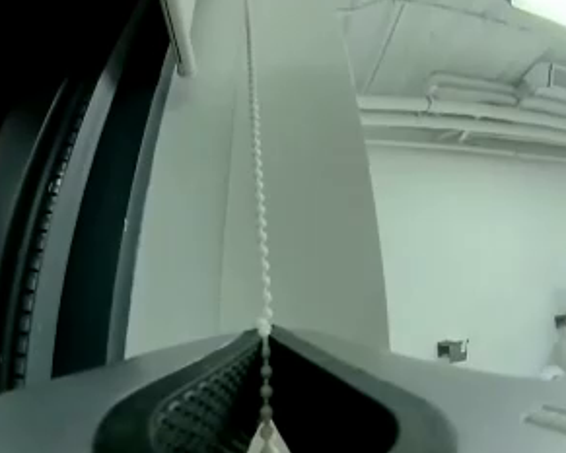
Prompt: From the camera's point of view, is point (403,10) or point (446,105) farther away?
Response: point (446,105)

Prompt: How far does point (393,226) lie from the point of view of this shot? Answer in feet. Number only.
Response: 7.0

Prompt: At what distance from the camera does point (522,51) appear? Answer in feet. Number only.
Response: 5.4

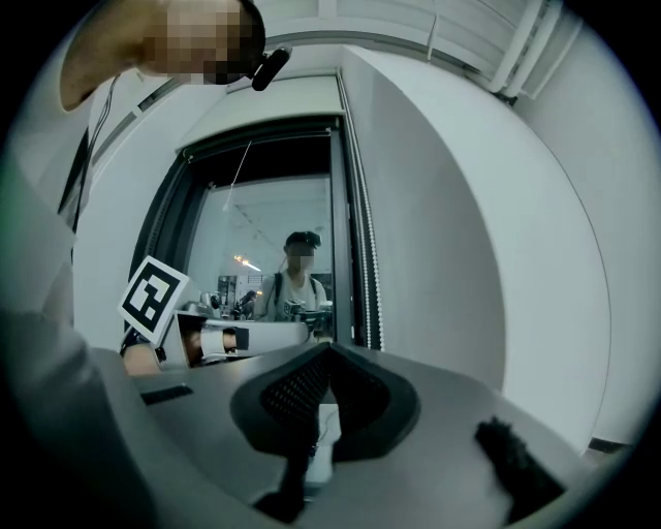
Prompt: From the camera's point of view, is point (435,321) or point (460,215) farther away?
Response: point (435,321)

Prompt: How far does point (454,311) lie from the point of view of this shot? Answer in feet. Number only.
Response: 0.3

Prompt: At what distance from the camera does point (466,283) appear? Answer in feet. Number only.
Response: 0.3

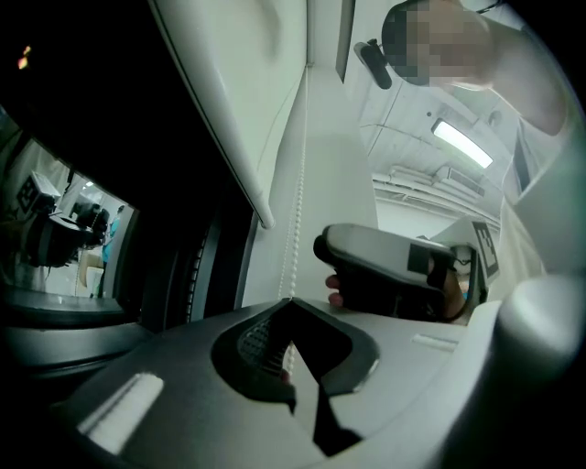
Prompt: From the camera's point of view, is point (295,265) or point (348,113) farther away?
Response: point (348,113)

Prompt: How far does point (276,225) lie from the point of view of this shot? Answer in feet. Number only.
Response: 0.8

Prompt: At what distance from the camera does point (287,189) appear? Answer in feet. Number only.
Response: 0.9

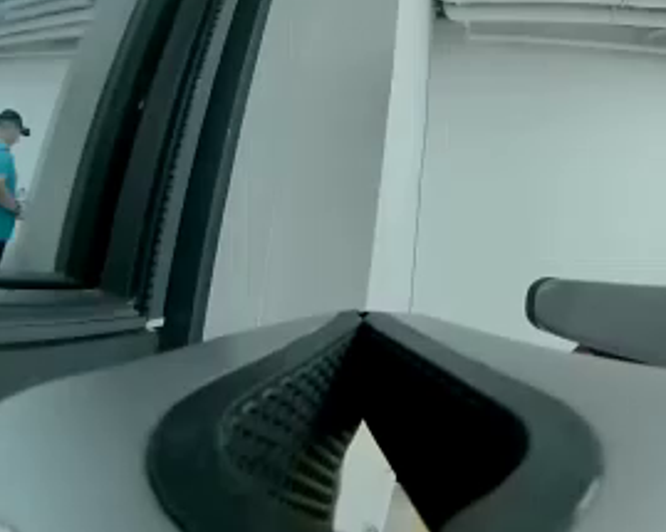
Prompt: From the camera's point of view, is point (555,154) or point (110,25) farther away?
Response: point (555,154)

Prompt: How far does point (137,53) lie from the point of view of this shot? Answer in feet. Number only.
Response: 1.6

Prompt: At what distance from the camera does point (285,243) appear? Answer in feet. Number only.
Response: 1.7

